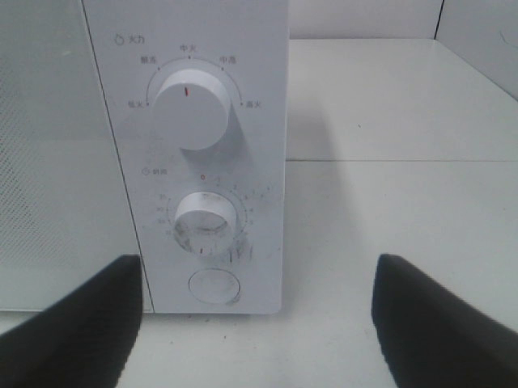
Measured at the fingertips, my distance to the dial at <205, 217> is 11.2 cm.
The lateral offset of the round button at <213, 286> from the gripper fingertips is 2.9 cm to the left.
Depth aside, aligning with the white microwave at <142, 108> needs a move of 5.8 cm to the left and 3.1 cm up.
The gripper's remaining advance to be level with the white microwave is 11.0 cm.
